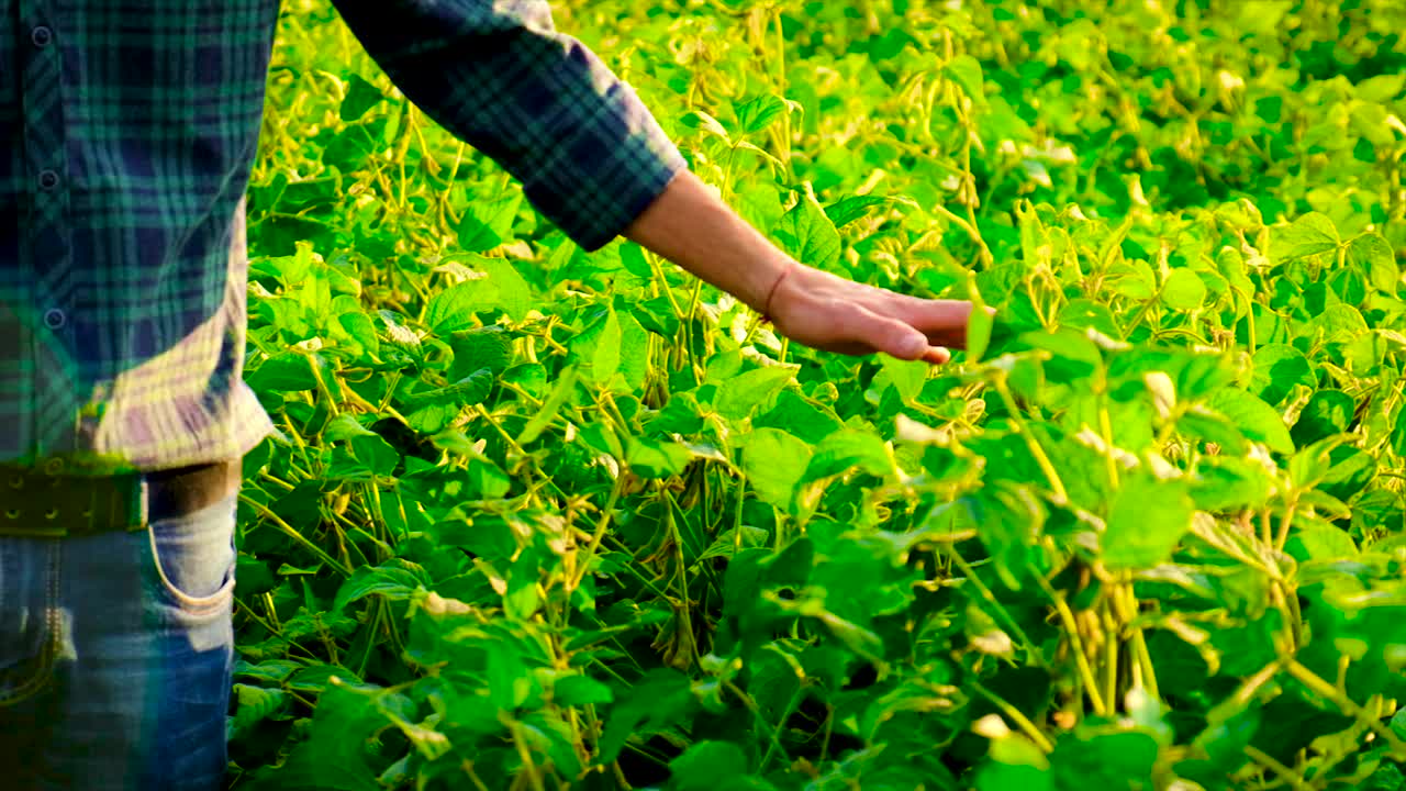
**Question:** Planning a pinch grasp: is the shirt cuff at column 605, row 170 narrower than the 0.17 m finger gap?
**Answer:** yes

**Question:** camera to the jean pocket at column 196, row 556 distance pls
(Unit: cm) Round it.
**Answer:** That's 246 cm.

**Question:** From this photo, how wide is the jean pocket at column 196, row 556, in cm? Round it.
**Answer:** Around 10 cm across.

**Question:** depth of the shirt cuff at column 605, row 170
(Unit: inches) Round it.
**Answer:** Roughly 96 in from the viewpoint.

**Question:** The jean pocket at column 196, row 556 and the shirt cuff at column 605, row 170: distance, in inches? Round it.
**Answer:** Around 20 in, point to point.

